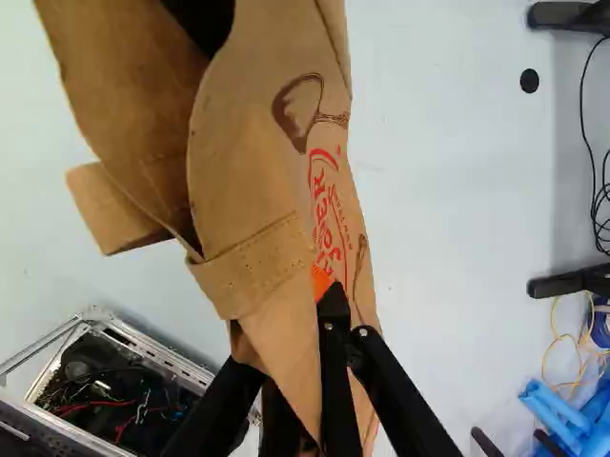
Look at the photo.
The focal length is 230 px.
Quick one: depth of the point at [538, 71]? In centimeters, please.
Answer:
68.9 centimeters from the camera.
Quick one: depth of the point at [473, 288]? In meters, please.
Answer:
It's roughly 0.791 meters from the lens.
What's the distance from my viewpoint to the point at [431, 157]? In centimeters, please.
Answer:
The point at [431, 157] sits about 68.2 centimeters away.
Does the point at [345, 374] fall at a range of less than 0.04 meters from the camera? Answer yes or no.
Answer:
no
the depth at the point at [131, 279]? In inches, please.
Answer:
23.9 inches.
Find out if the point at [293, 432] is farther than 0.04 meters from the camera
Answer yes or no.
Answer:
yes
